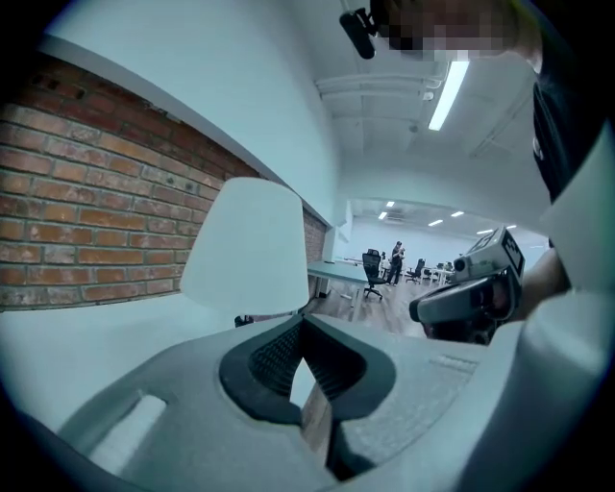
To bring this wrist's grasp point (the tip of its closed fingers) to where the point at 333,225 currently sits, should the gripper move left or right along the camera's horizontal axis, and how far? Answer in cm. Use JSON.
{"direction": "right", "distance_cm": 51.8}

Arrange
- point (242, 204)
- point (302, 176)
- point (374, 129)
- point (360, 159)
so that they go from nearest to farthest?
1. point (242, 204)
2. point (302, 176)
3. point (374, 129)
4. point (360, 159)

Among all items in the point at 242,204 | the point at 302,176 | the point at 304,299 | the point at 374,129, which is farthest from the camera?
the point at 374,129

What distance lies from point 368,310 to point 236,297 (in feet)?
9.29

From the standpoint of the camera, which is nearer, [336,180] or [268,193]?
[268,193]

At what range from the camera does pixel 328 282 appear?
2.87 metres

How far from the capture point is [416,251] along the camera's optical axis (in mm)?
5328

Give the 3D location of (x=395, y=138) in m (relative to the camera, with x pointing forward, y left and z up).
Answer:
(2.231, -1.740, 2.094)

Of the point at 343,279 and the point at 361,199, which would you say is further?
the point at 361,199

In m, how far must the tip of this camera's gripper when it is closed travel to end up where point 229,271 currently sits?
0.11

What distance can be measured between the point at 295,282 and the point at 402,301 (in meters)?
3.94

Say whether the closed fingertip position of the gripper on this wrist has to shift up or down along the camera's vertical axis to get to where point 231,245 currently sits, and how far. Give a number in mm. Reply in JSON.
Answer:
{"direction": "up", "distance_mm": 52}

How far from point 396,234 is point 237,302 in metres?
6.68

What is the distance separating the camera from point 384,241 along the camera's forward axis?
5697mm

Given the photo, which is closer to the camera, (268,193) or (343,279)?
(268,193)

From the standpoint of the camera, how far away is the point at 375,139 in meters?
2.45

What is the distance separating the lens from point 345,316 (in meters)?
2.15

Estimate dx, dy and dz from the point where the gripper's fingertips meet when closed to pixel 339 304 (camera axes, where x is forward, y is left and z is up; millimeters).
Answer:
(2531, -614, -1099)

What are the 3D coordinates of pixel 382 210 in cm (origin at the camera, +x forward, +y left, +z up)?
(522.9, -295.6, 131.7)

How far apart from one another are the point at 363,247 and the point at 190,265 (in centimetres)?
629.0

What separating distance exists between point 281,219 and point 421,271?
702.8 centimetres

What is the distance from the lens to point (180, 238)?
0.48 meters

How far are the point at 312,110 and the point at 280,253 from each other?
169.1 cm

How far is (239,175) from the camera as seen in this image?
728 millimetres

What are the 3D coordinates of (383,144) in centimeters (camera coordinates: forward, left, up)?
(252.2, -163.0, 213.3)

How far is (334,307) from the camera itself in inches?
96.20

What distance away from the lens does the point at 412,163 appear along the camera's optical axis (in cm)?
233.8
